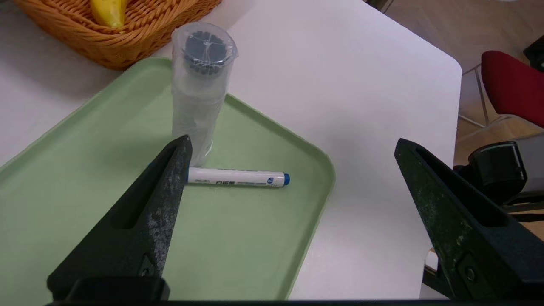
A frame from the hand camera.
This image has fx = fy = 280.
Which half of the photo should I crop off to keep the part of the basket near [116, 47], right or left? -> right
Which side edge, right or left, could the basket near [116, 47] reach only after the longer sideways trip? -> right
